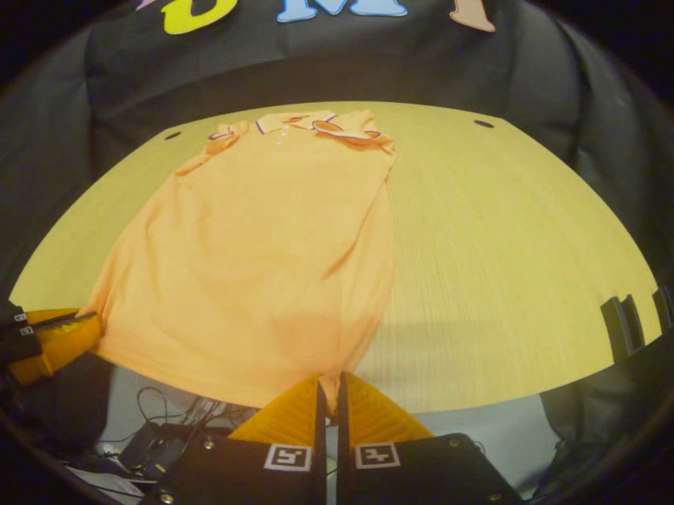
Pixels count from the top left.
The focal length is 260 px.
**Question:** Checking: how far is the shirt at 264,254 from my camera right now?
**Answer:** Around 8.3 in.

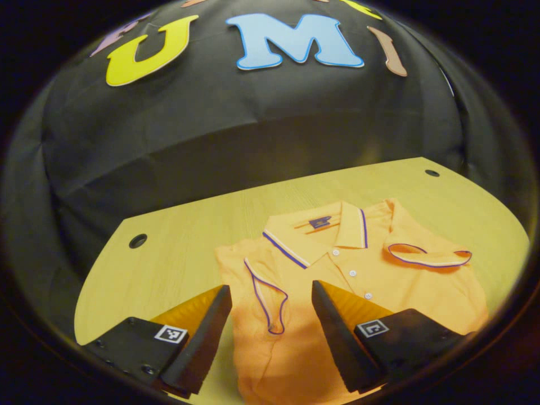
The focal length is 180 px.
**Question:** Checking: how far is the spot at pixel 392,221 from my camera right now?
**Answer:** Around 10.1 in.

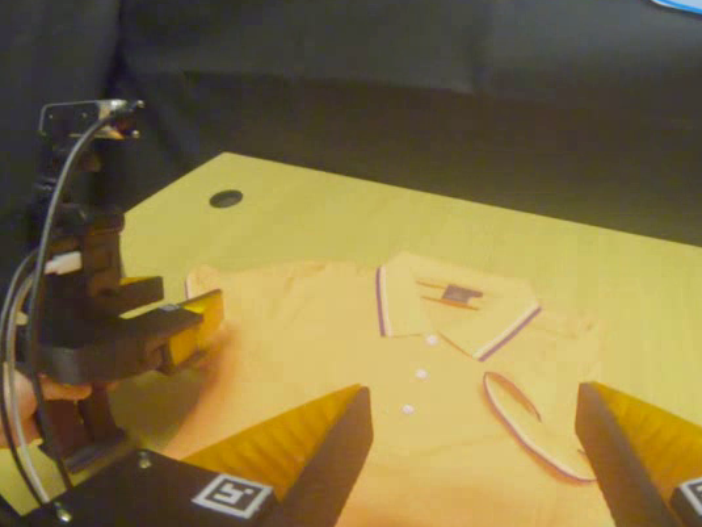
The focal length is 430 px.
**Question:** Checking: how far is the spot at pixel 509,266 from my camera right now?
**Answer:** Around 18.2 in.

